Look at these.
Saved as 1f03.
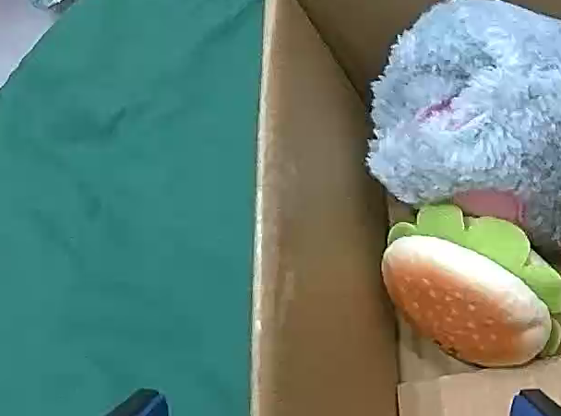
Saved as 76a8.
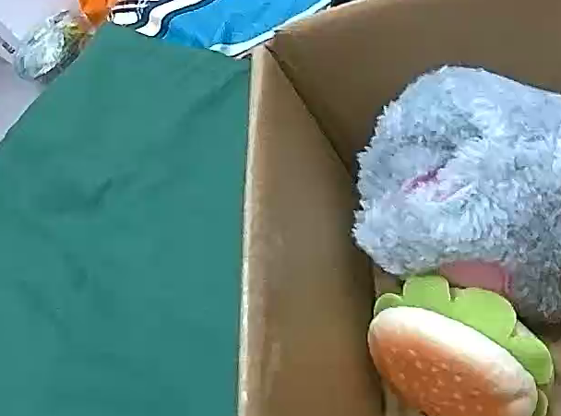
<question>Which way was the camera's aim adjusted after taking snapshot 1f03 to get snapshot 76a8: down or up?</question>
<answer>up</answer>
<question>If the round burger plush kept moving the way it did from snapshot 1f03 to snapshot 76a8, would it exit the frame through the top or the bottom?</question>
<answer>the bottom</answer>
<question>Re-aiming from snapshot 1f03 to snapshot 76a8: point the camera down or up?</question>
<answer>up</answer>
